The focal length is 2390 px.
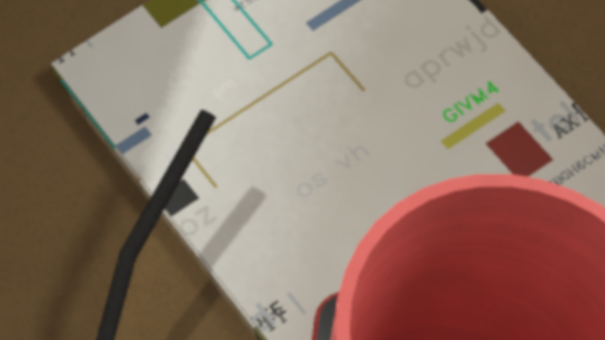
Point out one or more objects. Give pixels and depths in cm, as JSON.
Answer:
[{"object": "book", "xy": [332, 106], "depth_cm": 79.8}]

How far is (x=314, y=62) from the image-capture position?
0.808m

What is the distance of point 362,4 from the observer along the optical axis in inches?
32.19

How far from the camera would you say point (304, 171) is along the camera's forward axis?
2.582 feet

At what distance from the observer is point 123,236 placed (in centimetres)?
79.3

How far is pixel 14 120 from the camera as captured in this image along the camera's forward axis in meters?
0.821

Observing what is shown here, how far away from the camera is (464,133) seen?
788 millimetres

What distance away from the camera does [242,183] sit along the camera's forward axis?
2.583 ft
